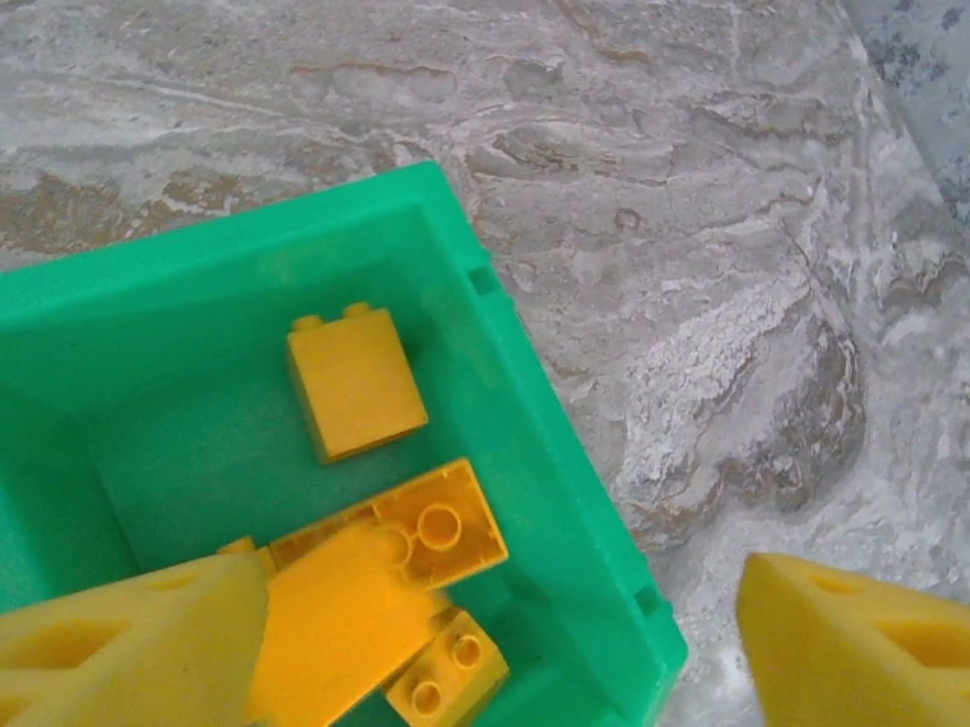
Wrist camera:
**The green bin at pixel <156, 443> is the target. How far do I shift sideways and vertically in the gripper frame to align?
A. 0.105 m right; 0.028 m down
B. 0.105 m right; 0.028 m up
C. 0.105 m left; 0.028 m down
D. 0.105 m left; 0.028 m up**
C

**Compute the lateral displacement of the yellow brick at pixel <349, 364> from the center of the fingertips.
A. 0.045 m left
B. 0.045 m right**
A

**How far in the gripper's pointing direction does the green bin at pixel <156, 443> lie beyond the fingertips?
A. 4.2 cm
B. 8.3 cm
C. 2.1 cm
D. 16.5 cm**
B

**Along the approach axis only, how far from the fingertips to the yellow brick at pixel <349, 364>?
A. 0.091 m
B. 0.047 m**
A

